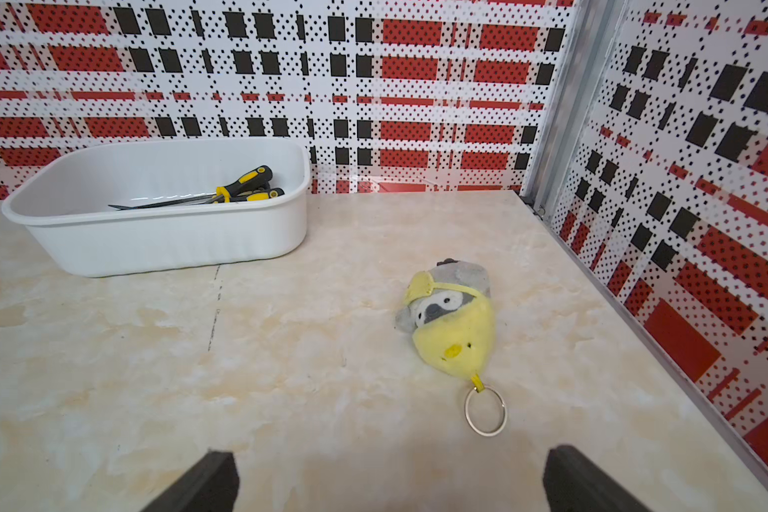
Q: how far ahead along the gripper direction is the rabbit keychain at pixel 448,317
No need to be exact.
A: Approx. 0.13 metres
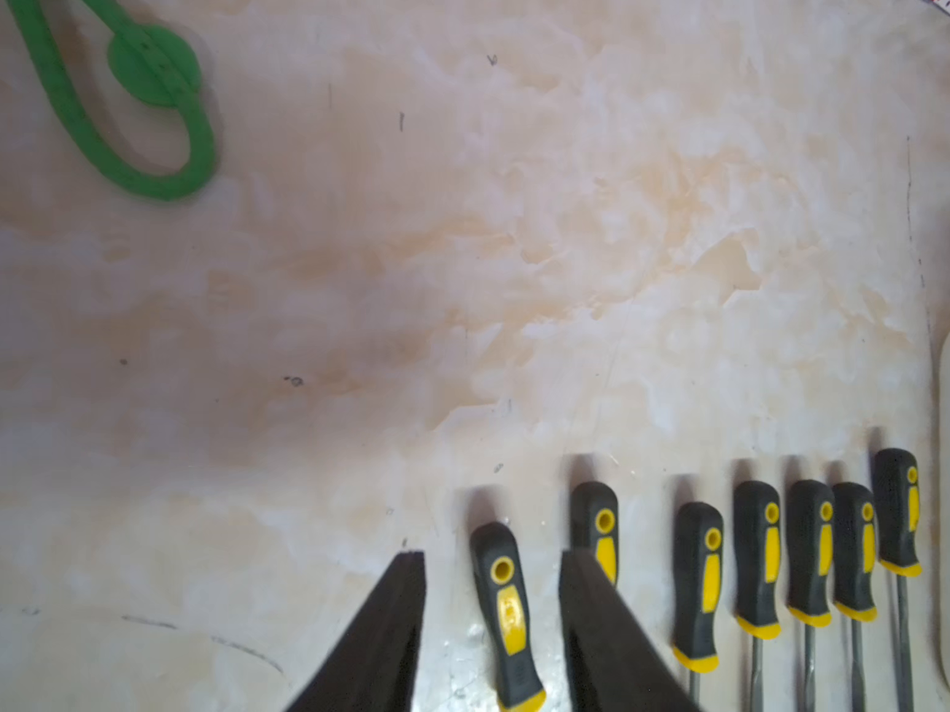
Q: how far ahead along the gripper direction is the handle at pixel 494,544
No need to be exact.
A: Approx. 0.03 metres
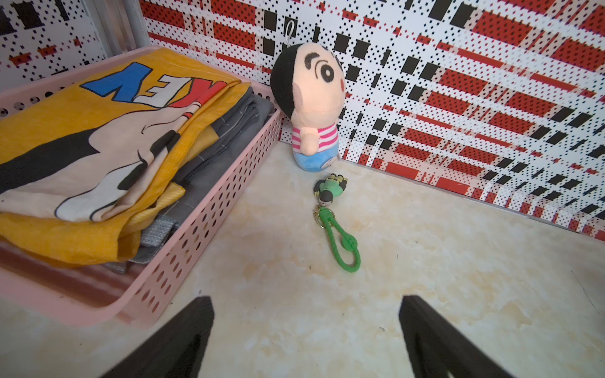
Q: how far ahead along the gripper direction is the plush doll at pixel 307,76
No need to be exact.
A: Approx. 0.23 metres
